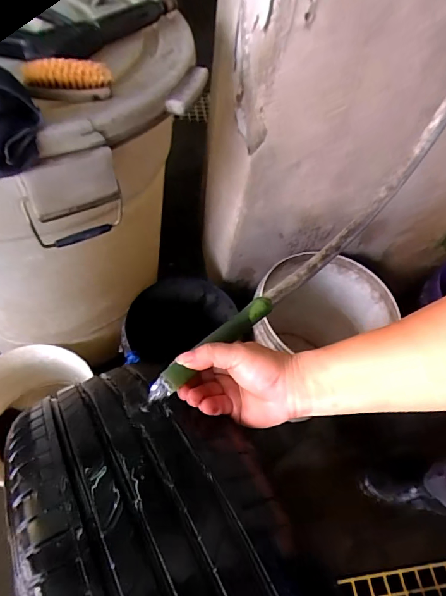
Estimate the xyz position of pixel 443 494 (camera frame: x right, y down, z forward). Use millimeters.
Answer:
(469, 416, 822)

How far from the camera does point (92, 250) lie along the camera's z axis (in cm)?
65.8

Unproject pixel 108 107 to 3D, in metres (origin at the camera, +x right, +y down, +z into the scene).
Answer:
(-0.136, -0.227, 0.461)

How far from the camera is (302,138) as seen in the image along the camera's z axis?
66.4 centimetres

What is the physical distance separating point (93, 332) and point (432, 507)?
0.876 meters

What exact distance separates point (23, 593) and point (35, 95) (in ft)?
1.570

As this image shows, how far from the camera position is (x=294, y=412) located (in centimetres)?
37.3

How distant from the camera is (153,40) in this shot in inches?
23.63

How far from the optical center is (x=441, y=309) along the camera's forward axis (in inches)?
13.91

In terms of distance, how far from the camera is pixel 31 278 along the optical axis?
656 millimetres

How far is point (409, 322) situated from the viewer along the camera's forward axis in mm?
364

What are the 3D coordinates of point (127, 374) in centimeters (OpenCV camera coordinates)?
(-11.5, 9.3, 47.0)

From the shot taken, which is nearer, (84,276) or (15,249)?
(15,249)

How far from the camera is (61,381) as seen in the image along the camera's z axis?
975 mm

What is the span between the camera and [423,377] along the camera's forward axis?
1.096ft

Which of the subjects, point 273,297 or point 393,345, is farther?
point 273,297

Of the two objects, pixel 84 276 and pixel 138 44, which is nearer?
pixel 138 44

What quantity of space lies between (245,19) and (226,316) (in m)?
0.601

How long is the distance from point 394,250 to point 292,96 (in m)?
0.520

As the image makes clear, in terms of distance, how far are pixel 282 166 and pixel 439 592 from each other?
38.16 inches

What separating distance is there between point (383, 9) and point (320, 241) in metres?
0.452

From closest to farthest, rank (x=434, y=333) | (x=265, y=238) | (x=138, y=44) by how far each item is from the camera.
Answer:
1. (x=434, y=333)
2. (x=138, y=44)
3. (x=265, y=238)

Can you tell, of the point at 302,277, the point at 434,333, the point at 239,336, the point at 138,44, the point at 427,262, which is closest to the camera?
the point at 434,333
